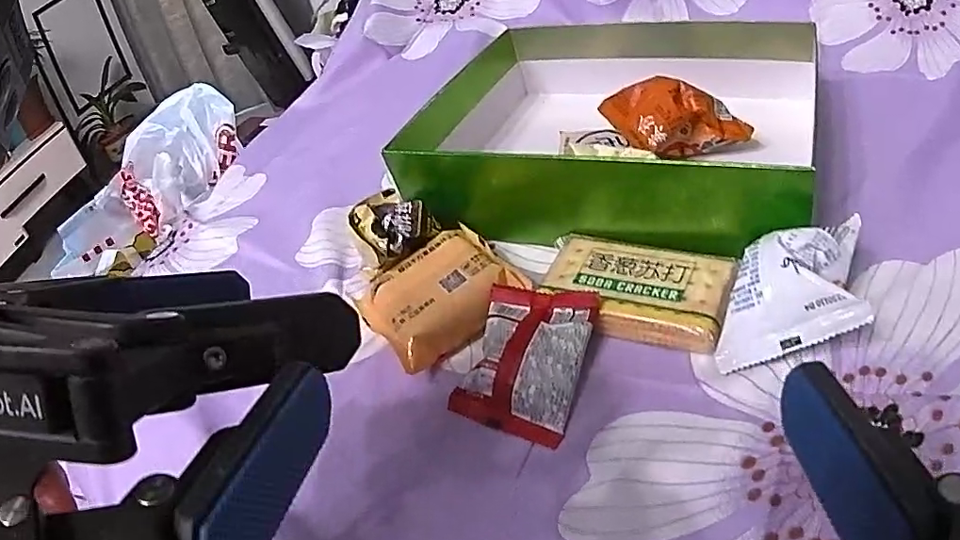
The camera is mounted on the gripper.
Query: If the white sachet at (789, 296) and the red packet at (528, 360) exchange spots in this image, where does the white sachet at (789, 296) sit relative to the red packet at (528, 360), left or right?
A) right B) left
Result: B
Query: In a camera frame with z pointing forward, is the z-offset from the orange packet at (675, 117) to the white sachet at (789, 296) negative or positive?
A) negative B) positive
Result: A
Query: Suppose the arm on whichever side of the frame is closer handles the orange packet at (675, 117). Is that the right-side arm?
A) no B) yes
Result: B
Query: If the image is cropped to the columns between its right edge and the orange-yellow packet at (436, 296)'s center, is the orange packet at (675, 117)'s center inside the crop?
A) no B) yes
Result: B
Query: Between the white sachet at (789, 296) and the yellow soda cracker pack, which would min() with key set to pixel x return, the yellow soda cracker pack or the white sachet at (789, 296)?
A) the white sachet B) the yellow soda cracker pack
Result: B
Query: Which direction, left or right, should a viewer glance to move from the yellow soda cracker pack over to the orange-yellow packet at (436, 296) in this picture?
A) right B) left
Result: B
